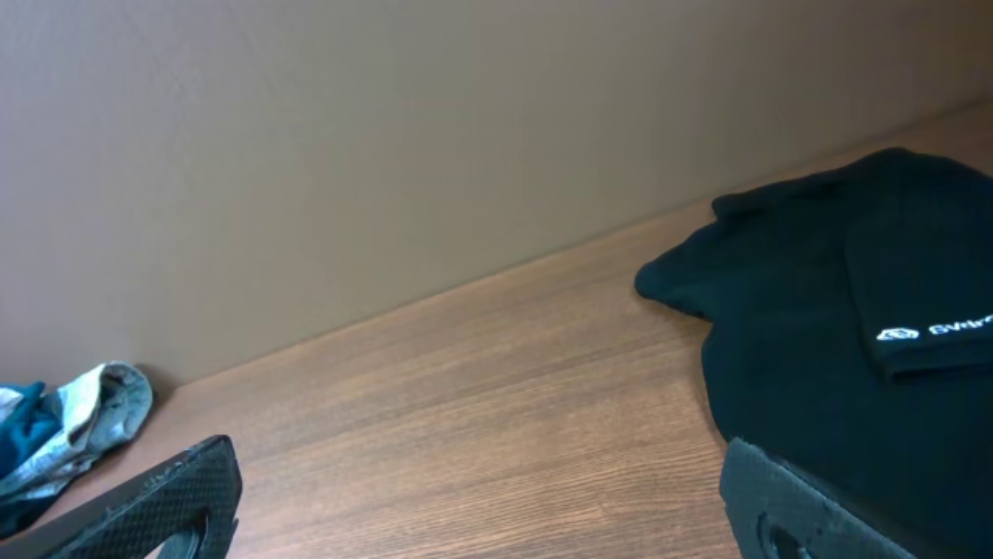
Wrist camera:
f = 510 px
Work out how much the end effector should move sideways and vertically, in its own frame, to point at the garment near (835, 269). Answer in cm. 26.5 cm right; 8.4 cm down
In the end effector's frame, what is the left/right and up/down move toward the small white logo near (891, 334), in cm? 24.7 cm right; 8.9 cm down
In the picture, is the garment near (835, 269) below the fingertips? no
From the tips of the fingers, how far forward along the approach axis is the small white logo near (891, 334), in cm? 19.7 cm
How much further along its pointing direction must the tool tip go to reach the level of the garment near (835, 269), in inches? 11.2 in
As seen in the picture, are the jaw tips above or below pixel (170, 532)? above
